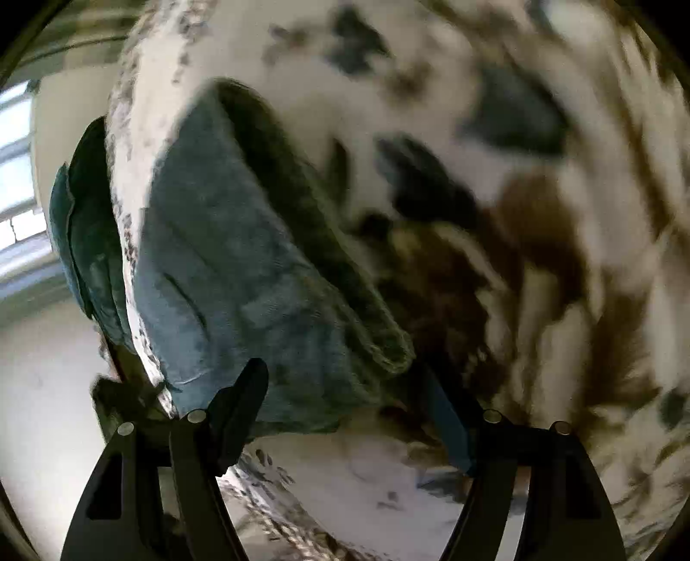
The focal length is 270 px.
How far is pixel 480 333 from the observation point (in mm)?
88

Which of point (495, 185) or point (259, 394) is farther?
point (259, 394)

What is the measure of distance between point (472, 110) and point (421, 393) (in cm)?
10.9

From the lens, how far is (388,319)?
102mm

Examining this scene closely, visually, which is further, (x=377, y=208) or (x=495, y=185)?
(x=377, y=208)

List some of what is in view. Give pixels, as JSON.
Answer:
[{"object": "folded jeans", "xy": [242, 276]}]

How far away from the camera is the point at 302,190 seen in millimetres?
106

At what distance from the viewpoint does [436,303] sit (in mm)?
95

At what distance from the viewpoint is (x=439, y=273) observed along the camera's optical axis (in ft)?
0.30

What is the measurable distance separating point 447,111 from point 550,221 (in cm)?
5.1

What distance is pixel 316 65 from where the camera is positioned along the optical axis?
0.298 ft

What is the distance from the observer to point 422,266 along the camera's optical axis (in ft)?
0.31

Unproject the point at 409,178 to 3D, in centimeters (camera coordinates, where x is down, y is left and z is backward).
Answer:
(-4.1, -2.4, -8.8)

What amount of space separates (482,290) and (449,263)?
15mm

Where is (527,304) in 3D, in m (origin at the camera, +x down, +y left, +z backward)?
(0.004, -0.063, -0.075)

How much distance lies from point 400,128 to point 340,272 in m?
0.06

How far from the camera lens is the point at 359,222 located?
104 millimetres
